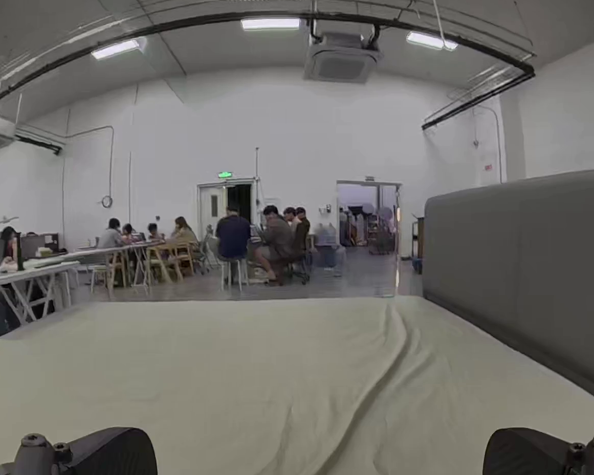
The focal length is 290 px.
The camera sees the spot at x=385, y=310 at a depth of 1.17 m.
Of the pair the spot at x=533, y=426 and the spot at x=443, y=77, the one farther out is the spot at x=443, y=77.
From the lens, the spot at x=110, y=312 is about 1.24 m away.
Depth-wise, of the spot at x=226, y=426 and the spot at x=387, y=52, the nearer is the spot at x=226, y=426.
